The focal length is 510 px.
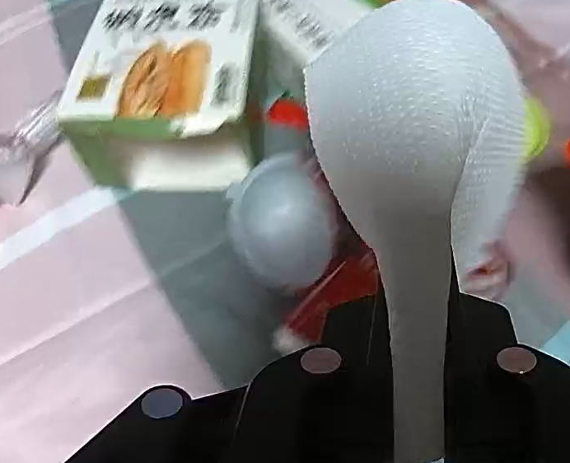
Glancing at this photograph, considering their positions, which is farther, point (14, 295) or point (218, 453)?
point (14, 295)

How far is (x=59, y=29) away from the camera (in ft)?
1.144

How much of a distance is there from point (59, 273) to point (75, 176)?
0.060m

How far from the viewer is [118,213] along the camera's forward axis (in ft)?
0.884

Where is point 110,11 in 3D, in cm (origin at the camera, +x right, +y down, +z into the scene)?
(-10.5, -11.7, 25.7)

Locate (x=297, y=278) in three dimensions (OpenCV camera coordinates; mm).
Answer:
(6, 22, 241)

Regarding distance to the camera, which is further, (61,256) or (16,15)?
(16,15)

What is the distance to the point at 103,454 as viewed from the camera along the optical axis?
0.071 meters

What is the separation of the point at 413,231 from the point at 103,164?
196 millimetres

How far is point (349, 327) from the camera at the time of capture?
99mm

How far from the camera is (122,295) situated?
24.7cm

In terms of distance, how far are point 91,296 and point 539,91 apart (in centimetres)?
29.8

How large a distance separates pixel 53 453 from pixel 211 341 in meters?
0.100

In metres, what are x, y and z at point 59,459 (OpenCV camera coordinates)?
(-0.112, 0.110, 0.207)

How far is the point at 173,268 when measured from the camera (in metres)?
0.253

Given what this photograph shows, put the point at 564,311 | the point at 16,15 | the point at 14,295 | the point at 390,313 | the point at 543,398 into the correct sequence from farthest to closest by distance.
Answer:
the point at 16,15
the point at 14,295
the point at 564,311
the point at 390,313
the point at 543,398

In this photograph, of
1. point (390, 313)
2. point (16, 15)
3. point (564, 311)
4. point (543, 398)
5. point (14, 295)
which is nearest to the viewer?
point (543, 398)

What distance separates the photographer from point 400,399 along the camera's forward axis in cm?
8.1

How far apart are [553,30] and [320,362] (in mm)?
352

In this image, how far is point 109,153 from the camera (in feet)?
0.792

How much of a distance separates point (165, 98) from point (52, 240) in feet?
0.353

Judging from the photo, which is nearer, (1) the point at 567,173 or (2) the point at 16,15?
(1) the point at 567,173

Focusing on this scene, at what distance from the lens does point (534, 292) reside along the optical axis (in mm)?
234
